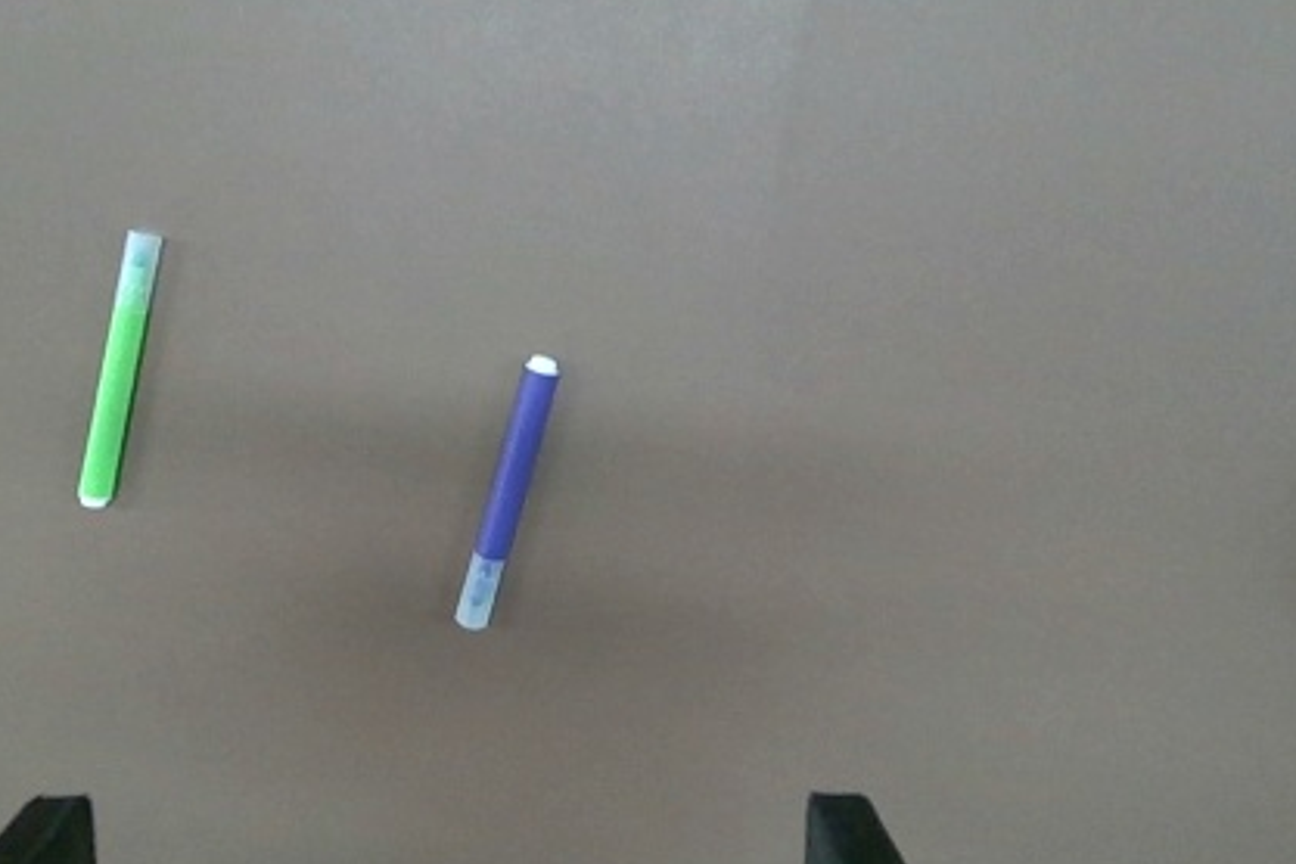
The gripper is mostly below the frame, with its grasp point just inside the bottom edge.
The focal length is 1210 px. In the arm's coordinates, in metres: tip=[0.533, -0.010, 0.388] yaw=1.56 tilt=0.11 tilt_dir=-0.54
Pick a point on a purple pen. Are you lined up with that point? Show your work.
Purple pen: at (542, 377)
Where the gripper would land: (555, 343)
Error right in the image ~ -0.006 m
Error up in the image ~ -0.014 m
Image right, in the arm's axes = (cos(yaw), sin(yaw)) = (cos(1.56), sin(1.56)) = (0.011, 1.000)
Image up, in the arm's axes = (-sin(yaw), cos(yaw)) = (-1.000, 0.011)
Move = error right * image right + error up * image up = -0.006 * (0.011, 1.000) + (-0.014) * (-1.000, 0.011) = (0.014, -0.006) m
New position = tip + move = (0.533, -0.010) + (0.014, -0.006) = (0.547, -0.016) m
Length of the move = sqrt(0.014**2 + (-0.006)**2) = 0.015 m
Lined up (within 0.02 m)? 0.015 < 0.02, so yes
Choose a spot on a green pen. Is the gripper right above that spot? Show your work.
Green pen: at (141, 247)
Where the gripper would land: (555, 343)
Error right in the image ~ -0.187 m
Error up in the image ~ 0.047 m
Image right, in the arm's axes = (cos(yaw), sin(yaw)) = (cos(1.56), sin(1.56)) = (0.011, 1.000)
Image up, in the arm's axes = (-sin(yaw), cos(yaw)) = (-1.000, 0.011)
Move = error right * image right + error up * image up = -0.187 * (0.011, 1.000) + 0.047 * (-1.000, 0.011) = (-0.049, -0.186) m
New position = tip + move = (0.533, -0.010) + (-0.049, -0.186) = (0.484, -0.196) m
Length of the move = sqrt((-0.049)**2 + (-0.186)**2) = 0.192 m
Lined up (within 0.02 m)? 0.192 >= 0.02, so no
